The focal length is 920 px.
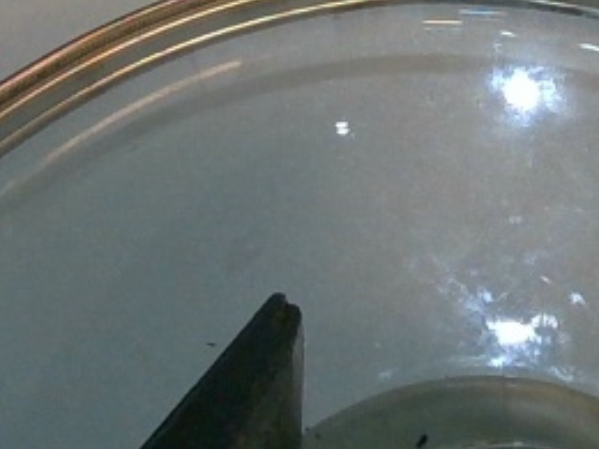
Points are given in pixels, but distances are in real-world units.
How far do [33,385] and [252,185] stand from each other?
0.050 m

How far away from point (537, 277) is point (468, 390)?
0.238 ft

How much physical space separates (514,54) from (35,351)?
10.0cm

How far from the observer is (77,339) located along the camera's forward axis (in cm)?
16.5

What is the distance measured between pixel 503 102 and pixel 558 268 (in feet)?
0.106

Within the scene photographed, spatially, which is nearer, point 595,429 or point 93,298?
point 595,429

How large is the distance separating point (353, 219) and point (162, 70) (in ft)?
0.154

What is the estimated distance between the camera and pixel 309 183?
16.9 cm

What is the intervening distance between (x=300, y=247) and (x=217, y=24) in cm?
4.5

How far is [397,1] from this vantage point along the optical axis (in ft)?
0.567

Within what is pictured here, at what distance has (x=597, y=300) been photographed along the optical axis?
0.156m

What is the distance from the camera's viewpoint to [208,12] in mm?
172

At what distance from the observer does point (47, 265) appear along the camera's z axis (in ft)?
0.555

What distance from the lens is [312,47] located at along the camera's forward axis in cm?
17.5

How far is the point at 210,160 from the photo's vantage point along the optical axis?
172 millimetres

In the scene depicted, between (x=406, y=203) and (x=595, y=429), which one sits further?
(x=406, y=203)

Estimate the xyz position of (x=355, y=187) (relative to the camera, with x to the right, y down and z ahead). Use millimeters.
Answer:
(11, -7, 168)

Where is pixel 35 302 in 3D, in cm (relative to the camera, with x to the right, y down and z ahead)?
(-4.5, 1.3, 16.7)

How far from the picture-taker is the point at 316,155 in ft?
0.558

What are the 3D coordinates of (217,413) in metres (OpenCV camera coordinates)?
(-0.007, 0.015, 0.079)
